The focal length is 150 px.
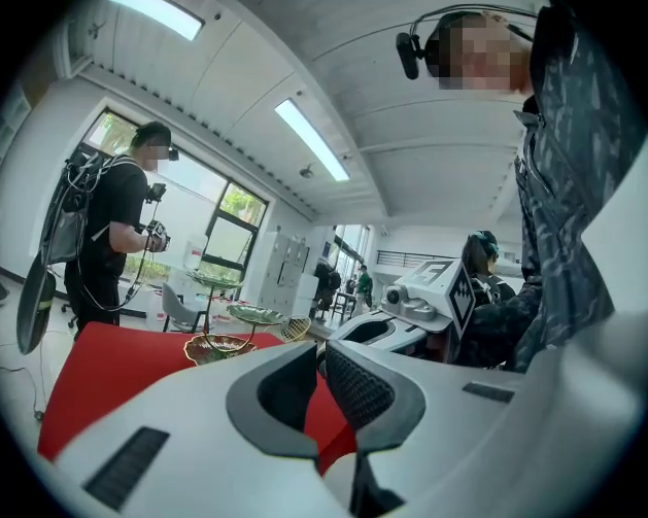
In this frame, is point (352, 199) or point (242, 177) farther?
point (352, 199)

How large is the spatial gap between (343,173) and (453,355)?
2127 mm

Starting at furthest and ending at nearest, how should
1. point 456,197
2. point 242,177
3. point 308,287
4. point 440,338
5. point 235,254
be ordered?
point 308,287, point 235,254, point 242,177, point 456,197, point 440,338

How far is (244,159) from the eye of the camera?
2296 mm

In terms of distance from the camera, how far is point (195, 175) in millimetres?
2047

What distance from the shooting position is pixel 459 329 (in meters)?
0.124

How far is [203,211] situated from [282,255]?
5.449 ft

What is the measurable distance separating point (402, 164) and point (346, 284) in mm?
3686

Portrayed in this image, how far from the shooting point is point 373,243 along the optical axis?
16.475 ft

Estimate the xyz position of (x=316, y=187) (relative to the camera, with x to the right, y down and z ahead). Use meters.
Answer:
(-0.143, -1.412, 2.926)

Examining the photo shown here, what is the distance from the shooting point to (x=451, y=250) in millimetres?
4285

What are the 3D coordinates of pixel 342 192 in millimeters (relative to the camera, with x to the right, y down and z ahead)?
(359, -1304, 2876)

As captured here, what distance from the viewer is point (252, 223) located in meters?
3.070

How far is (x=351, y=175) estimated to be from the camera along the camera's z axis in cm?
235.9

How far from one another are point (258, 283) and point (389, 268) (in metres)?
4.284

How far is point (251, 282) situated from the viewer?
274.2 cm

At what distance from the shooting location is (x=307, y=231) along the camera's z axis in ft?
12.939

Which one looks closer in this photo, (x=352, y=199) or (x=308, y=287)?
(x=352, y=199)

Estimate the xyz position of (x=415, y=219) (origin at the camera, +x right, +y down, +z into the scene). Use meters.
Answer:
(1.743, -0.752, 2.671)

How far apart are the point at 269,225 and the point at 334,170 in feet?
5.949

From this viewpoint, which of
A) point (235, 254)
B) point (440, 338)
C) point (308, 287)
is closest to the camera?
point (440, 338)

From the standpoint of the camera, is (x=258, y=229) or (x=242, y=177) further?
(x=258, y=229)

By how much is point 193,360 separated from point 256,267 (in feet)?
8.789
